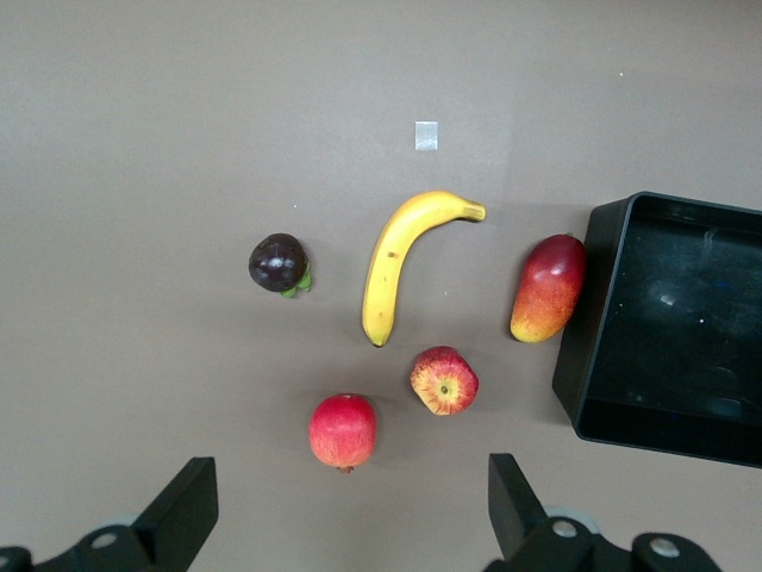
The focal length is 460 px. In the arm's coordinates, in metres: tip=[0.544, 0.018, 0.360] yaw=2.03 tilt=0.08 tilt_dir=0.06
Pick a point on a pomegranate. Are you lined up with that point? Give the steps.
Pomegranate: pixel (342, 423)
Where the gripper would land: (385, 298)
Gap right in the picture: about -0.047 m
Gap up in the picture: about -0.126 m
Picture right, in the arm's axes = (cos(yaw), sin(yaw)) = (cos(2.03), sin(2.03)) = (-0.443, 0.896)
Picture up, in the arm's axes = (-sin(yaw), cos(yaw)) = (-0.896, -0.443)
Move = gap right * picture right + gap up * picture up = -0.047 * (-0.443, 0.896) + (-0.126) * (-0.896, -0.443) = (0.134, 0.014) m
Goal = tip + move = (0.544, 0.018) + (0.134, 0.014) = (0.678, 0.032) m
Distance to move = sqrt(0.134^2 + 0.014^2) = 0.135 m
Lined up (within 0.02 m)? 0.135 >= 0.02, so no
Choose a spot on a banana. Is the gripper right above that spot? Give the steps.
Banana: pixel (430, 209)
Where the gripper would land: (385, 298)
Gap right in the picture: about 0.048 m
Gap up in the picture: about 0.093 m
Picture right, in the arm's axes = (cos(yaw), sin(yaw)) = (cos(2.03), sin(2.03)) = (-0.443, 0.896)
Picture up, in the arm's axes = (-sin(yaw), cos(yaw)) = (-0.896, -0.443)
Move = gap right * picture right + gap up * picture up = 0.048 * (-0.443, 0.896) + 0.093 * (-0.896, -0.443) = (-0.105, 0.002) m
Goal = tip + move = (0.544, 0.018) + (-0.105, 0.002) = (0.439, 0.020) m
Distance to move = sqrt((-0.105)^2 + 0.002^2) = 0.105 m
Lined up (within 0.02 m)? 0.105 >= 0.02, so no
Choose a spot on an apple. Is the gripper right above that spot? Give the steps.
Apple: pixel (443, 378)
Where the gripper would land: (385, 298)
Gap right in the picture: about 0.060 m
Gap up in the picture: about -0.080 m
Picture right, in the arm's axes = (cos(yaw), sin(yaw)) = (cos(2.03), sin(2.03)) = (-0.443, 0.896)
Picture up, in the arm's axes = (-sin(yaw), cos(yaw)) = (-0.896, -0.443)
Move = gap right * picture right + gap up * picture up = 0.060 * (-0.443, 0.896) + (-0.080) * (-0.896, -0.443) = (0.045, 0.089) m
Goal = tip + move = (0.544, 0.018) + (0.045, 0.089) = (0.589, 0.107) m
Distance to move = sqrt(0.045^2 + 0.089^2) = 0.100 m
Lined up (within 0.02 m)? 0.100 >= 0.02, so no
